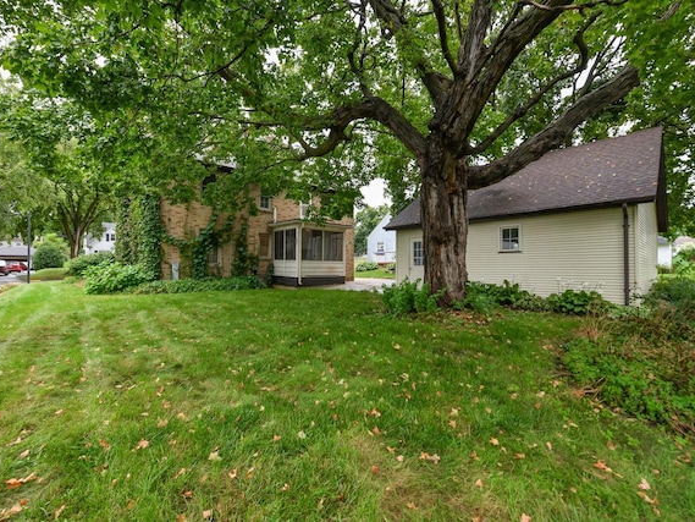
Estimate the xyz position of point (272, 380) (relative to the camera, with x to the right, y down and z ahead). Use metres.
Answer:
(-0.88, 1.43, 3.78)

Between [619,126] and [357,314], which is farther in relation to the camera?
[619,126]

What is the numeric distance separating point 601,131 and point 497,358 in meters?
17.2

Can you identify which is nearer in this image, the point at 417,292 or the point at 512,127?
the point at 417,292

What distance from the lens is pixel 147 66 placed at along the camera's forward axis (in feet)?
16.2

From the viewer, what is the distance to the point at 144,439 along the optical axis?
8.52 ft

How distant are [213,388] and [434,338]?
3293mm

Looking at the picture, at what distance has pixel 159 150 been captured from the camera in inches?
297

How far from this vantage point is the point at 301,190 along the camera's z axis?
10.1 m

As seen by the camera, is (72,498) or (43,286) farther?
(43,286)

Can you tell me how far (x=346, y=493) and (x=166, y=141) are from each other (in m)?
6.92

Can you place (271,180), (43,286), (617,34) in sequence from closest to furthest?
(617,34), (271,180), (43,286)

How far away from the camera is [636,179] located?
8322mm

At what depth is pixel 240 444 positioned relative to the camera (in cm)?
251

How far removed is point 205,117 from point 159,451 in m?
6.23

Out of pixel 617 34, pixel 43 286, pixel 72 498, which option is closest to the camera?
pixel 72 498

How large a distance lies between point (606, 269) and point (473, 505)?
9409 millimetres

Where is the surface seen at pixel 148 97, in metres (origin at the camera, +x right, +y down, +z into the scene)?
(-2.96, -2.45, 4.83)

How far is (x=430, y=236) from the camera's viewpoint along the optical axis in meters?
7.02

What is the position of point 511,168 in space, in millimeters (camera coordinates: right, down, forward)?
(3735, -2110, 6923)

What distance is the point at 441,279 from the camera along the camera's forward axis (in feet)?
22.8

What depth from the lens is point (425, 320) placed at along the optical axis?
601 cm

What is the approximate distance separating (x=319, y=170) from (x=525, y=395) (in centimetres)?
871
